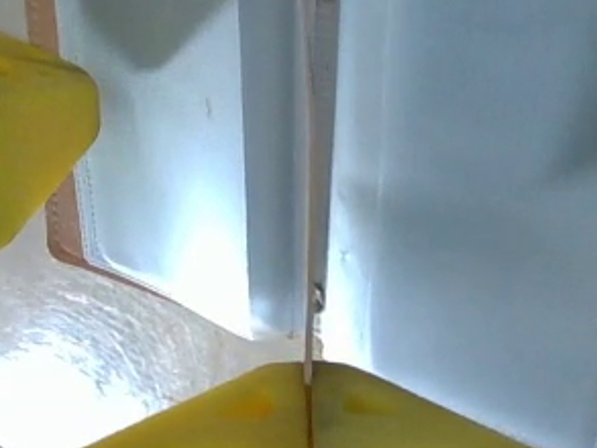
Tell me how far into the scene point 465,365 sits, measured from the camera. about 16.6 cm
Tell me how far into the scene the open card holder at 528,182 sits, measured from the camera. about 13.9 cm
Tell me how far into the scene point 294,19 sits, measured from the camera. about 15.1 cm
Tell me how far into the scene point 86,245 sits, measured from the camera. about 22.4 cm
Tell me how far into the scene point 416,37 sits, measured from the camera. about 13.8 cm
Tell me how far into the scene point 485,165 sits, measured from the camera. about 14.2 cm
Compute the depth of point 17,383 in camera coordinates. about 28.3 cm
